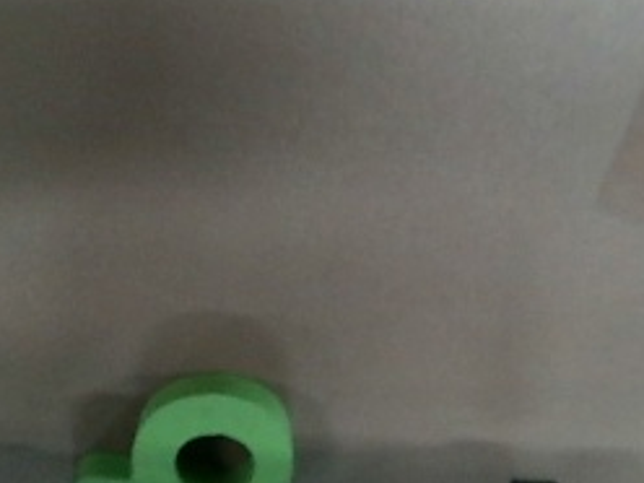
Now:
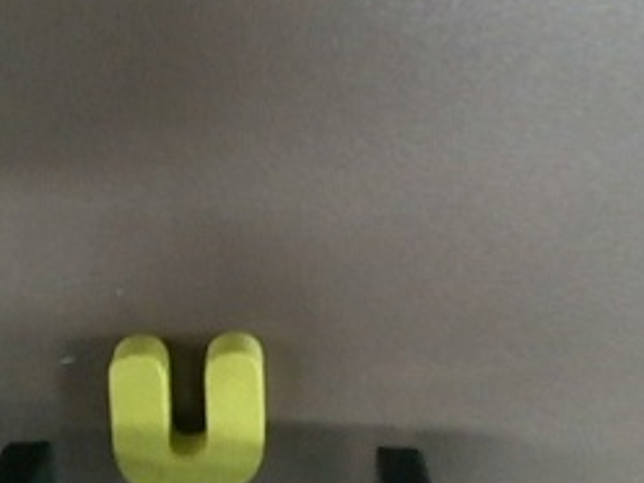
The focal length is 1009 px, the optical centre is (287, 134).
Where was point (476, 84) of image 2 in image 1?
out of view
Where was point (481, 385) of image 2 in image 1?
out of view
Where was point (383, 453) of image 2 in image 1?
on the gripper
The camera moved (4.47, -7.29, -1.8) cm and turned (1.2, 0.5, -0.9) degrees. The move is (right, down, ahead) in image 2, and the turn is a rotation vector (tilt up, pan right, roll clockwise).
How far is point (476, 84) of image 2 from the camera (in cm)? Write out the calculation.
Match in image 1: out of view, so can't triangulate
Depth by eye ≈ 15.2 cm
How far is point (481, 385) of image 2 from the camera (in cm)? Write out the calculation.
Match in image 1: out of view, so can't triangulate
Depth by eye ≈ 16.1 cm
